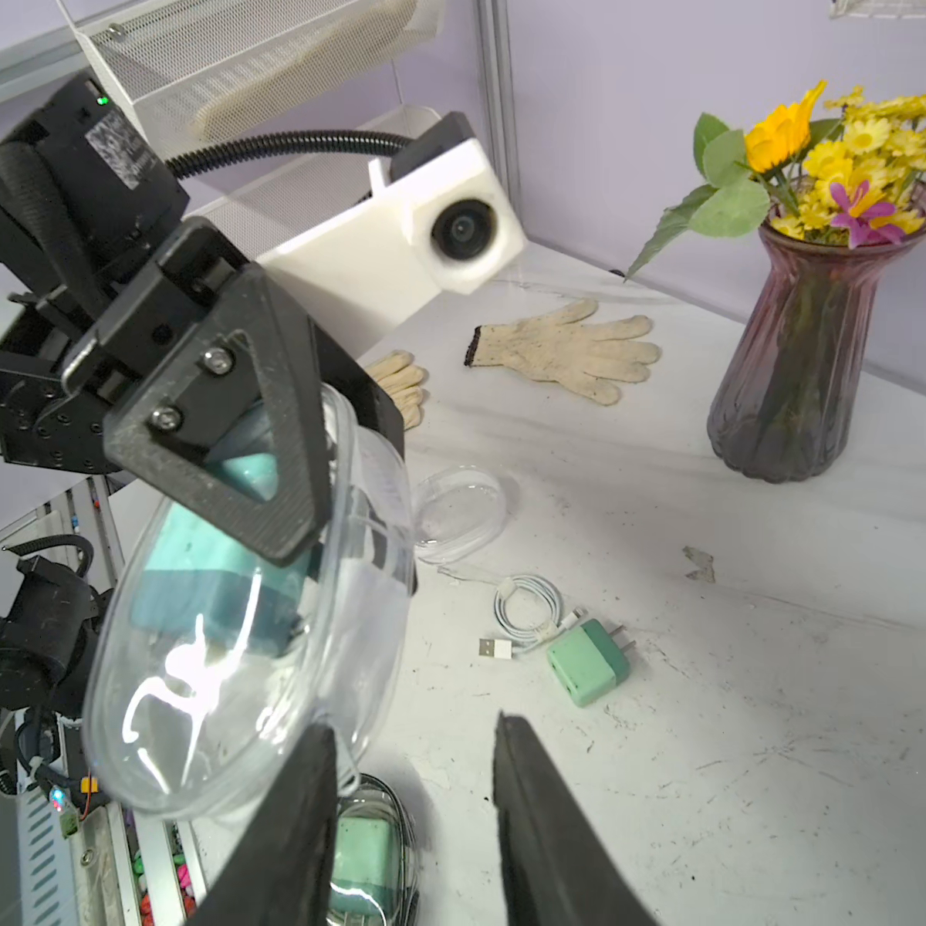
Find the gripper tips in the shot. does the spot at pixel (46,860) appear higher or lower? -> Lower.
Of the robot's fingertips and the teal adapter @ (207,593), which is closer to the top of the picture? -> The teal adapter @ (207,593).
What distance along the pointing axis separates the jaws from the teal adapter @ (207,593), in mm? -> Approximately 34 millimeters.
